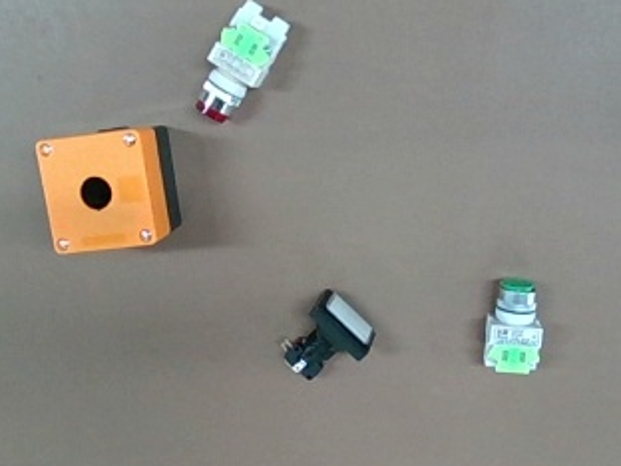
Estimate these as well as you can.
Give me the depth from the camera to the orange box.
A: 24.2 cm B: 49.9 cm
B
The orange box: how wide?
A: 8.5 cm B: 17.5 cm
A
